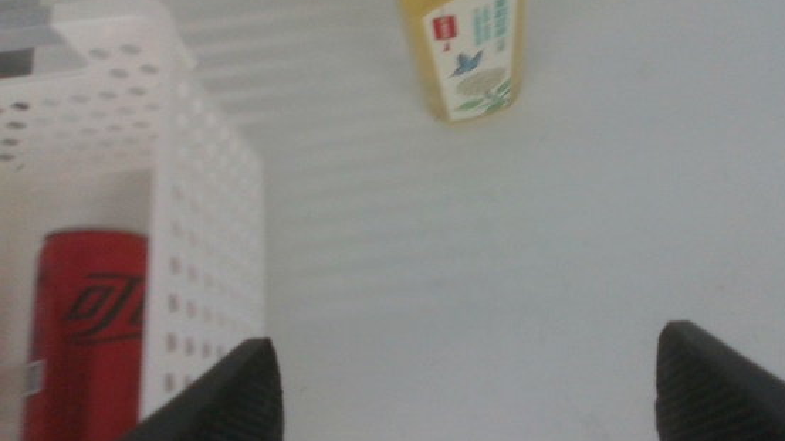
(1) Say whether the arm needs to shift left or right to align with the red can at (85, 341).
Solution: Left.
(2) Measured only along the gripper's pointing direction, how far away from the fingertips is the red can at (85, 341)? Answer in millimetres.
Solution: Approximately 153 millimetres.
